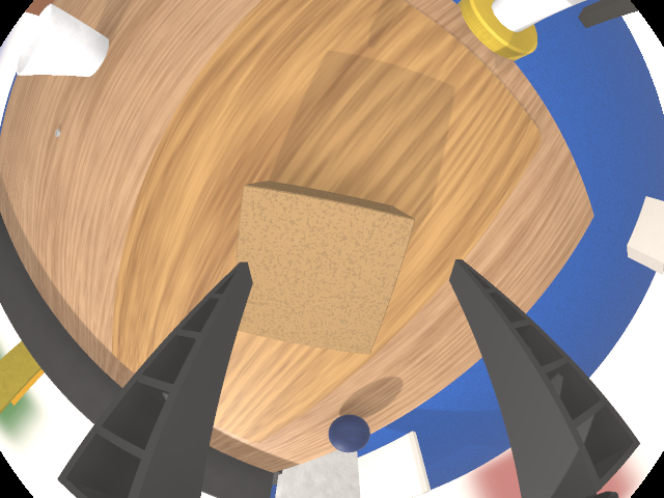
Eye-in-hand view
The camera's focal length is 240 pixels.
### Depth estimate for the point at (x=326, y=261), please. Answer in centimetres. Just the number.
14.6

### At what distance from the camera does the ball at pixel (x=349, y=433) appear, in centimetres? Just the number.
24.0

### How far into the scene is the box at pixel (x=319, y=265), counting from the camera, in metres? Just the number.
0.147

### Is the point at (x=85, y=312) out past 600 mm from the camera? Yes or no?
no

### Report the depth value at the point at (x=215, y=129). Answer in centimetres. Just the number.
17.2

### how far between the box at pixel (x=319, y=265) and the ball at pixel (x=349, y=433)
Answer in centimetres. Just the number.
24.0

